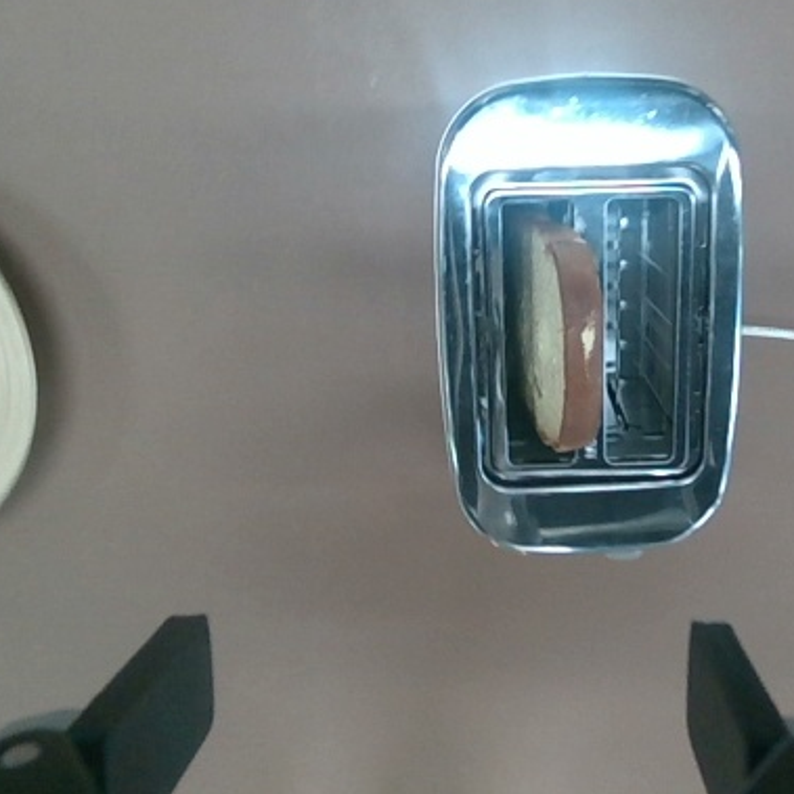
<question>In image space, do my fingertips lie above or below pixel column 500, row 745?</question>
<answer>Above</answer>
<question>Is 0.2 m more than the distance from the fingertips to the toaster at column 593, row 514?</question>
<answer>Nope</answer>
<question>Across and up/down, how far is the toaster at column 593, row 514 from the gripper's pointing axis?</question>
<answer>Right by 0.057 m / down by 0.062 m</answer>
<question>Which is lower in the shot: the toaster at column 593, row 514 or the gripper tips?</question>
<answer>The gripper tips</answer>
